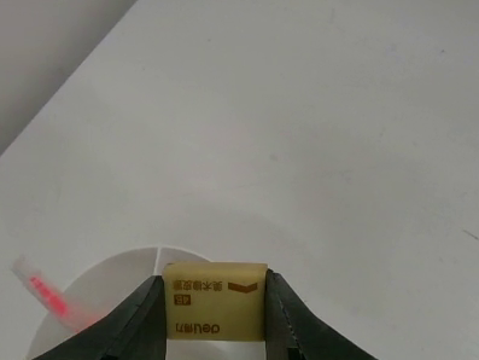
### does the spot at pixel (127,229) sit closer to the lens than the spot at pixel (203,273) does
Return a boolean.
false

### whats closer to the camera the tan eraser at (213,308) or the spot at pixel (260,98)
The tan eraser at (213,308).

### How far does the spot at pixel (162,24) lie from the point of view of this shot?
48.4 cm or so.

### Say the depth of the spot at pixel (60,206).
The camera is 42.2 cm from the spot at pixel (60,206).

### Need depth of the spot at pixel (446,308) from the camera.
Estimated at 28.9 cm.

### What is the true 3D distance from the spot at pixel (260,98) to the tan eraser at (213,308)?
About 28.9 cm, straight-line.

### Using depth, how far is the spot at pixel (203,273) from the spot at pixel (60,206)?
My estimate is 32.0 cm.

### How far off is the spot at pixel (366,166) from whoever took this picture?
The camera is 34.8 cm from the spot at pixel (366,166).

